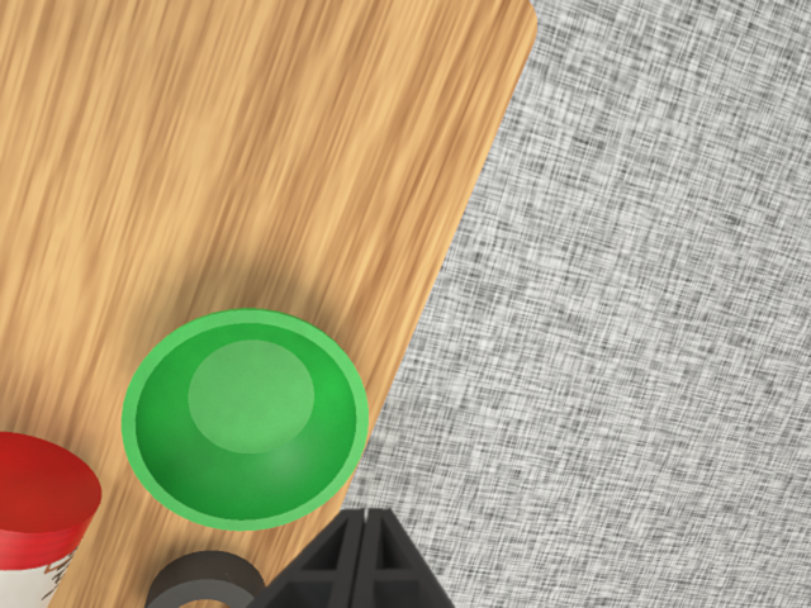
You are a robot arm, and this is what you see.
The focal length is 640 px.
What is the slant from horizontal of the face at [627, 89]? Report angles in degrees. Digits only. 0
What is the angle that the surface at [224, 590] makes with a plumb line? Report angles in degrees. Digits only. 90
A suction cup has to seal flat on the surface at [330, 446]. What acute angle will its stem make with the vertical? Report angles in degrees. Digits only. 58
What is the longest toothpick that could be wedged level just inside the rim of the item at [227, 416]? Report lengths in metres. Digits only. 0.079
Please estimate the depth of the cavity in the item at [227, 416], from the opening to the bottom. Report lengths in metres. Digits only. 0.025
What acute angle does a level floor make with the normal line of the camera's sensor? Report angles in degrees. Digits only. 71
